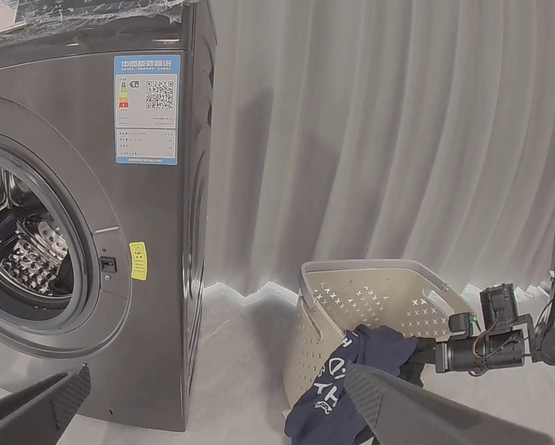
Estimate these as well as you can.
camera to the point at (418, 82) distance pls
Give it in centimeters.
I'd estimate 80.8 centimeters.
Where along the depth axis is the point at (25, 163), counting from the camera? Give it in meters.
Roughly 0.230 meters.
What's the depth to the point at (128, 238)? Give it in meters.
Looks like 0.280 meters.
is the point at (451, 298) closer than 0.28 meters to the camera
no
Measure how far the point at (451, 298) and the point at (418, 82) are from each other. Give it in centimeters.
Roughly 65.3 centimeters.
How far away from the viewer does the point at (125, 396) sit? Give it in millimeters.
It's about 399 millimeters away.
